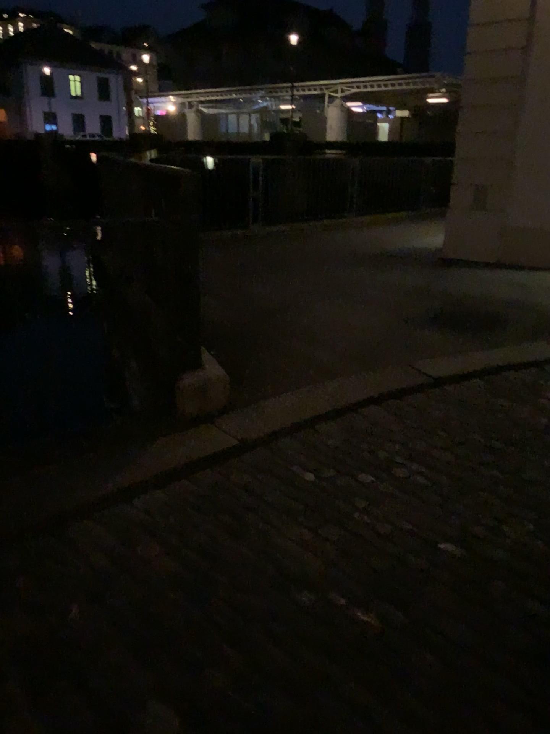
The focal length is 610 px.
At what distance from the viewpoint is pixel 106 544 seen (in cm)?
219

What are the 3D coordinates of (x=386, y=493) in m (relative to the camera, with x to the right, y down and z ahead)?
(0.47, 0.56, 2.52)

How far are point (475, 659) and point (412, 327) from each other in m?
3.21

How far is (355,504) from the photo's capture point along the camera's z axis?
2.44 meters

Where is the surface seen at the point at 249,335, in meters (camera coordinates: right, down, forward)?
(-0.18, -0.17, 4.36)

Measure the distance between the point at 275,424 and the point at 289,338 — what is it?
1.30 meters

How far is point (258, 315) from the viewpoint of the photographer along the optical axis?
4844mm

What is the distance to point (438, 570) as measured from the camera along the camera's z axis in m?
2.02

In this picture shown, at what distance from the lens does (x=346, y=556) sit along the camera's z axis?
2107 millimetres

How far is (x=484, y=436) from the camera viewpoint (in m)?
2.99

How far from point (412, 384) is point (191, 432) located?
1.40 m

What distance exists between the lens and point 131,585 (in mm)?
1974

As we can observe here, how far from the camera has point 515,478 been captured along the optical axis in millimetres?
2582

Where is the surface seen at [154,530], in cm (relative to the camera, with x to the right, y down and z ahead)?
(-45, 64, 228)

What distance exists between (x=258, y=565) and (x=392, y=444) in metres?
1.11

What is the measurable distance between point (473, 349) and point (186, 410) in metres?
2.12

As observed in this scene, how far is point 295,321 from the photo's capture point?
4.71m
